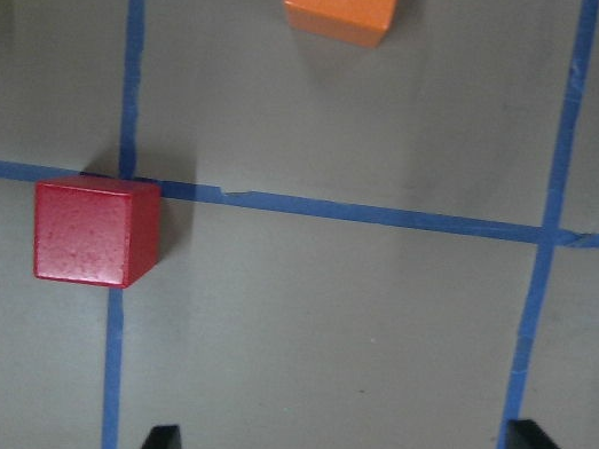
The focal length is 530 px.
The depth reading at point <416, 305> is 32cm.
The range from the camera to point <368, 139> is 30cm.
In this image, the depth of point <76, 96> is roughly 30cm.
